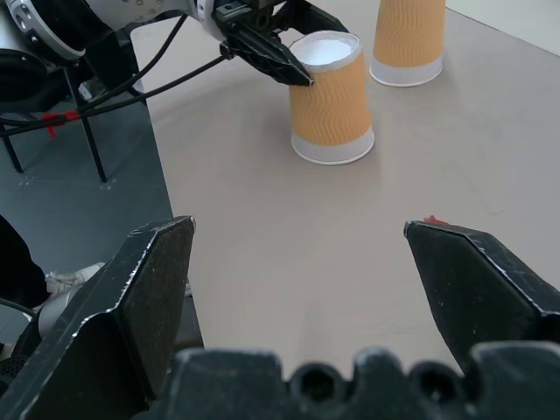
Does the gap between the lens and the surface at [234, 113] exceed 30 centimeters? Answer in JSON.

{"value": true}

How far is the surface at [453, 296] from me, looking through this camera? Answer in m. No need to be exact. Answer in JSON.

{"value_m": 0.08}

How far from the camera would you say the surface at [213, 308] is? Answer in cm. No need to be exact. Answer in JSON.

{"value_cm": 23}

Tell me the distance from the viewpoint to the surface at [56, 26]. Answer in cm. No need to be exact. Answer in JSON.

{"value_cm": 28}

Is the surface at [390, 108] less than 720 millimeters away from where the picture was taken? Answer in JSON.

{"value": true}

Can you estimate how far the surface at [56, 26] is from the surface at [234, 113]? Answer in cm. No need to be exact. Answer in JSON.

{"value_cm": 17}

